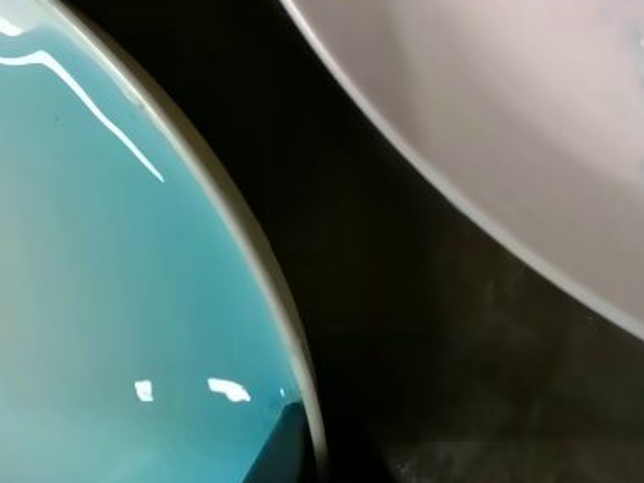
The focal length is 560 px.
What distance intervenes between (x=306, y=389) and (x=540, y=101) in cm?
5.2

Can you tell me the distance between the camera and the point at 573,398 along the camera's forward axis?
0.288ft

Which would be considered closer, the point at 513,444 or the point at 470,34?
the point at 470,34

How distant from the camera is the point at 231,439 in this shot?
10.4cm

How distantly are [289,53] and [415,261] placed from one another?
3.7 centimetres

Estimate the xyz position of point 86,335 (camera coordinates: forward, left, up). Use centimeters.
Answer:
(10.6, 4.5, -1.8)

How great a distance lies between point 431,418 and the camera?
96 millimetres

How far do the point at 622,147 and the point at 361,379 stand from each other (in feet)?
0.18

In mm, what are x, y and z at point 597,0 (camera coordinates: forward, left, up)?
(65, -33, 29)

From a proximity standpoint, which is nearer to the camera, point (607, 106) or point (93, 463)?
point (607, 106)

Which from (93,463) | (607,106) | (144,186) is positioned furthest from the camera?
(93,463)

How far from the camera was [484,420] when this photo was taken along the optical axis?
94 millimetres

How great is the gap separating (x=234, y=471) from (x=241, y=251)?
47 mm

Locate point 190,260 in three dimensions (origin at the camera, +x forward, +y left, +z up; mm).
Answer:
(93, 22, -3)

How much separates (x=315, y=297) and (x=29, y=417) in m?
0.07

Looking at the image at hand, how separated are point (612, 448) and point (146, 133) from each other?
89 mm

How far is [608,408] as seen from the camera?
8.7cm

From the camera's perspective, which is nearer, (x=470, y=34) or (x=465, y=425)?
(x=470, y=34)

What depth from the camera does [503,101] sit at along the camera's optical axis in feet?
0.23

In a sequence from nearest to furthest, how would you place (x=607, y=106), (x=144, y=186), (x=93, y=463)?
1. (x=607, y=106)
2. (x=144, y=186)
3. (x=93, y=463)

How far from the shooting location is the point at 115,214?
0.09 metres

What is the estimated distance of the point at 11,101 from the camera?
0.09 m

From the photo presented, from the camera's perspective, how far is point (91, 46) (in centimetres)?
8.2
